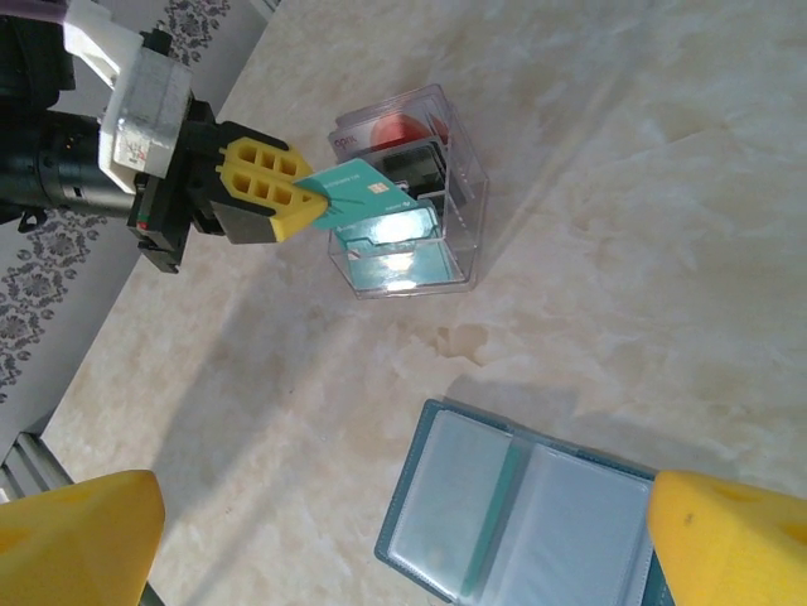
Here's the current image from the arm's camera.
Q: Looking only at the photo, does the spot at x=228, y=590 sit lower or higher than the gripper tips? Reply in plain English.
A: The spot at x=228, y=590 is lower in the photo.
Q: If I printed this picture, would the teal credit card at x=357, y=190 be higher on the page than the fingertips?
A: Yes.
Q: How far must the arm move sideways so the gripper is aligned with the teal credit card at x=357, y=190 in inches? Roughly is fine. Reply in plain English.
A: It's 1 inch left.
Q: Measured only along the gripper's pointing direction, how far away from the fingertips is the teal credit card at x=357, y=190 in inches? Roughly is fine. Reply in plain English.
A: That'd be 9 inches.
